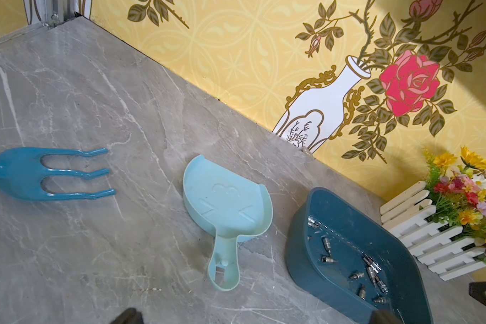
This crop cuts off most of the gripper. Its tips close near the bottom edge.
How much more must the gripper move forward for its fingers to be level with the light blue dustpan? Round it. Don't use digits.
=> twenty-six centimetres
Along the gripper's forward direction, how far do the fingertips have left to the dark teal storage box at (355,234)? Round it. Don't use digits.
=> thirty centimetres
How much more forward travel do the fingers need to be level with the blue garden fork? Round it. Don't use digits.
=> sixteen centimetres
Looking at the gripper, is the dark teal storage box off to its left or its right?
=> right
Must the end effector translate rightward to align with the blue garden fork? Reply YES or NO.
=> NO
